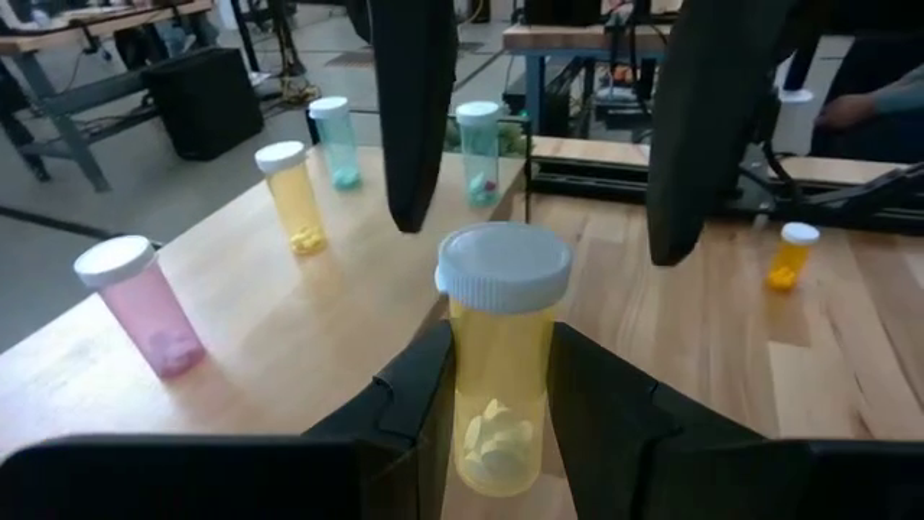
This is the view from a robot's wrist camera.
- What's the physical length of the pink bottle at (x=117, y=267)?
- 6.4 cm
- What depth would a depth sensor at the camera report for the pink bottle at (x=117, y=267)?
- 17.6 cm
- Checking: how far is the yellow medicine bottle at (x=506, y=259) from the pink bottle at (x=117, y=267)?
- 16.4 cm
